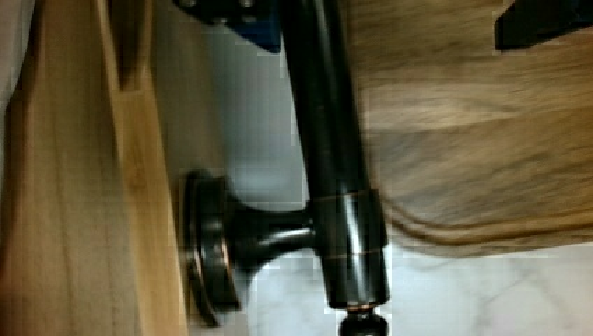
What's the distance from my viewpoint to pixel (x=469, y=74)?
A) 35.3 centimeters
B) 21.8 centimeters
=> B)
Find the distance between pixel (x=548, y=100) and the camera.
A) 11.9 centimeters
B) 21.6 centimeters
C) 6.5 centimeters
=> B)
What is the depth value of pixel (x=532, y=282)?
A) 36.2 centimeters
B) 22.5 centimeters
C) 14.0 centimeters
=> B)
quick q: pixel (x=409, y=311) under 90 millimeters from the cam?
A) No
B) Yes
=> A)
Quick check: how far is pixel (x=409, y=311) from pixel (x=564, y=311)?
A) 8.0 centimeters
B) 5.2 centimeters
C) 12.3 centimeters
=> A)
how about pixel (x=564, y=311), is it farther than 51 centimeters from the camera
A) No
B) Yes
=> A)
